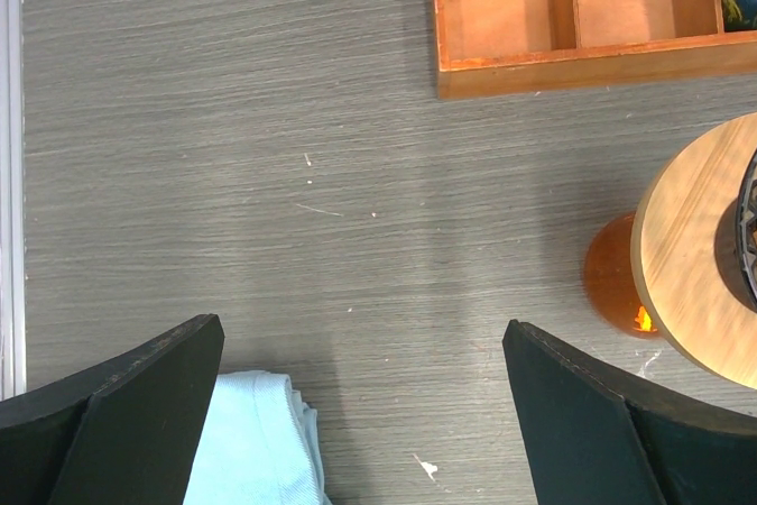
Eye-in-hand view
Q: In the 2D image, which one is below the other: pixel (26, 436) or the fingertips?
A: Pixel (26, 436).
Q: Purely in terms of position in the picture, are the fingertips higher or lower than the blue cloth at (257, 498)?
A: Higher.
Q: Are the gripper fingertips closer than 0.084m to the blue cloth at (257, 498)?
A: No.
